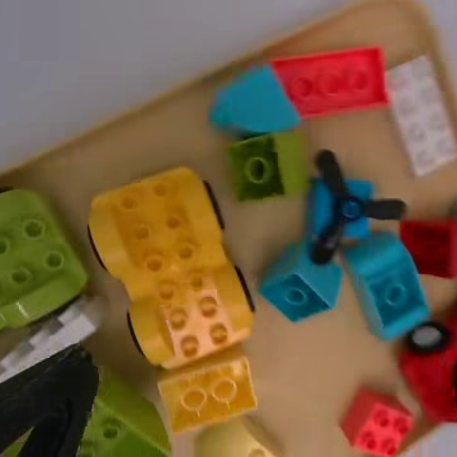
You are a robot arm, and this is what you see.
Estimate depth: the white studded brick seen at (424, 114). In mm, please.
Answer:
224 mm or so.
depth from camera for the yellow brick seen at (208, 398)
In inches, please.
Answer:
The yellow brick seen at (208, 398) sits about 7.8 in away.
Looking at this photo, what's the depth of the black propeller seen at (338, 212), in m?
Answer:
Estimated at 0.201 m.
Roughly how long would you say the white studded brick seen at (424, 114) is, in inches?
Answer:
Maybe 2.6 in.
